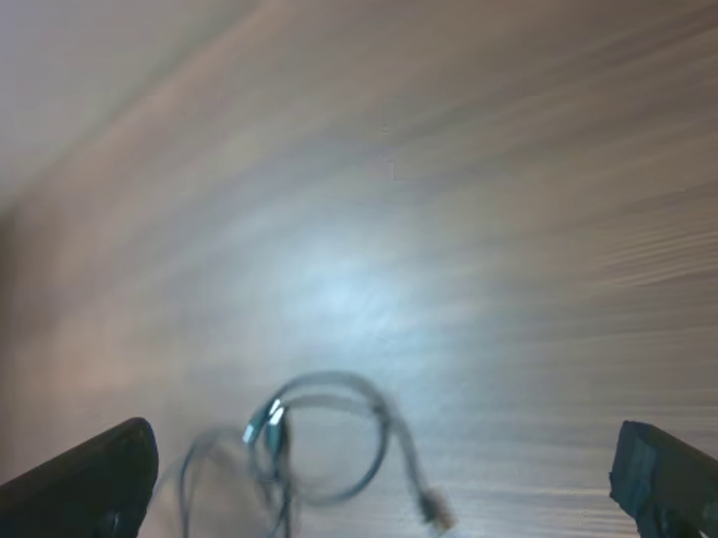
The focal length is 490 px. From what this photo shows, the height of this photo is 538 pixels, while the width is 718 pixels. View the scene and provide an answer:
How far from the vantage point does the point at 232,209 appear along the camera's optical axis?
545 mm

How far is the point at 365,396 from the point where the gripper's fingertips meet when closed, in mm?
322

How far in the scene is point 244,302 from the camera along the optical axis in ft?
1.698

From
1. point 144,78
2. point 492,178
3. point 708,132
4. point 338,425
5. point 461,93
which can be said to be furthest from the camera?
point 144,78

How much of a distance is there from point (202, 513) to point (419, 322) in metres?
0.343

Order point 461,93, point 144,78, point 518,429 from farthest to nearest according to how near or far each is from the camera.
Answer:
point 144,78 > point 461,93 > point 518,429

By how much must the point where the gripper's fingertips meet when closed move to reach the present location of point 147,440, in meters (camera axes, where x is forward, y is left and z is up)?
(0.000, 0.047, 0.002)

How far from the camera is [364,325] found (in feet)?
1.366

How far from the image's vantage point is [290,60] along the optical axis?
50.8 cm

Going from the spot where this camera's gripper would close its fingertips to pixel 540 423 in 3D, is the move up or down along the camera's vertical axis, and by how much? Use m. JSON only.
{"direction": "down", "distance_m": 0.069}

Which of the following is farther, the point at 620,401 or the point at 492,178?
the point at 492,178

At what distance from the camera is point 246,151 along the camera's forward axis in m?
0.539

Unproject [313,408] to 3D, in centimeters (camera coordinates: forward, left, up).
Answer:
(44.4, 4.0, -12.7)

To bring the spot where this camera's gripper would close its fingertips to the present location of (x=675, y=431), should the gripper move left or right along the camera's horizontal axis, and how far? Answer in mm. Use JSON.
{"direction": "right", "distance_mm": 177}

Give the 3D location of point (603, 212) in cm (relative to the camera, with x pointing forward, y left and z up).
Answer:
(30.2, -15.8, 3.6)

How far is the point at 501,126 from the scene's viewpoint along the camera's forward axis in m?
0.353

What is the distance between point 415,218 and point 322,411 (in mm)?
191

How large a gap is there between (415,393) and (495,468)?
0.081 metres

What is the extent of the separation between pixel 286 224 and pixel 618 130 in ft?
1.008

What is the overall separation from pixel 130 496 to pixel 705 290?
0.978 ft

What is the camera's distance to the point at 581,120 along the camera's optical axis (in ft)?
1.039

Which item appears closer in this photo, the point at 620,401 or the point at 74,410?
the point at 620,401

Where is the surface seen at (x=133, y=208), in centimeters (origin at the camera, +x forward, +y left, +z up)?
(68.3, 30.6, 8.3)

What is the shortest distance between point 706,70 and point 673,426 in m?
0.212

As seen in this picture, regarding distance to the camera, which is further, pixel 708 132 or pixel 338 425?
pixel 338 425

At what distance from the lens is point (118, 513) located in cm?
8.5

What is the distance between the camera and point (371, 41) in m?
0.440
